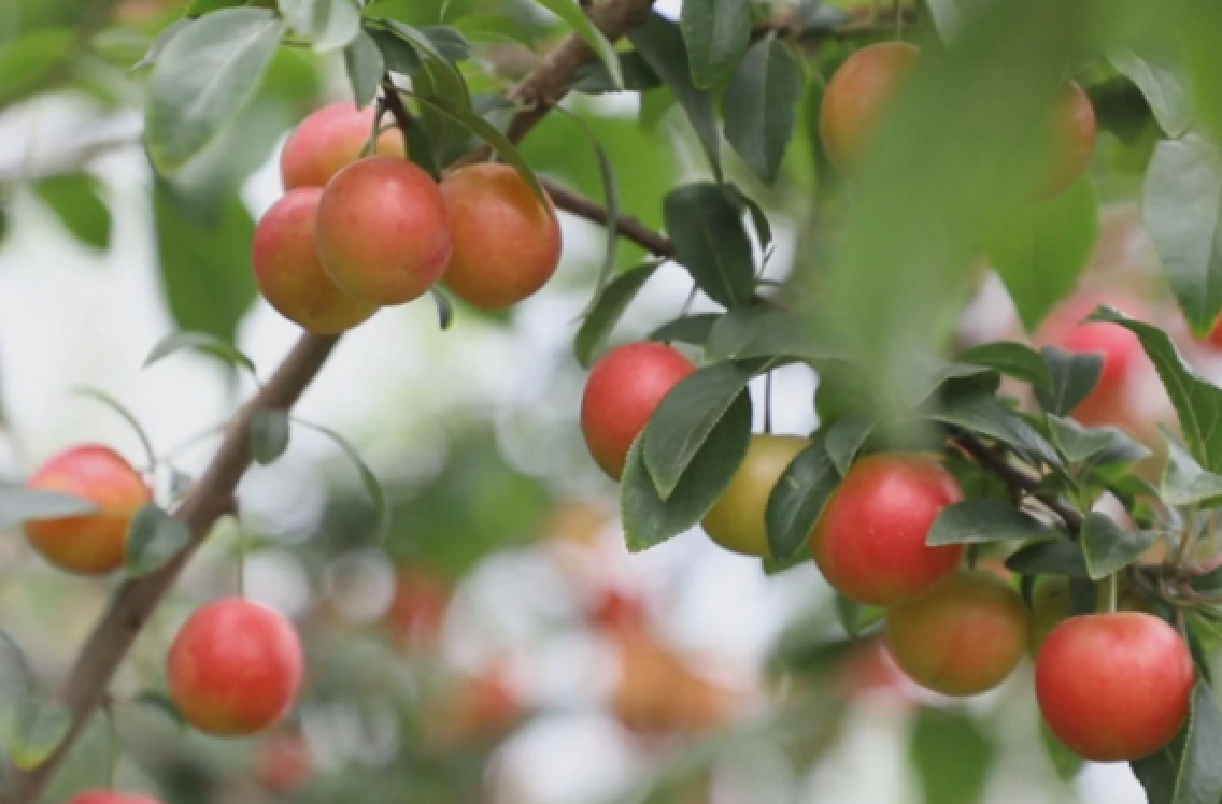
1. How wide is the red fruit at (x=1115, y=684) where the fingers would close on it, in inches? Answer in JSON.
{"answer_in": 1.3}
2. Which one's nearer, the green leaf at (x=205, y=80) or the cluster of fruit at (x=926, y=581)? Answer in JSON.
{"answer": "green leaf"}
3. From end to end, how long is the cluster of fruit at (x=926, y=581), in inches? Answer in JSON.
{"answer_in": 6.1}
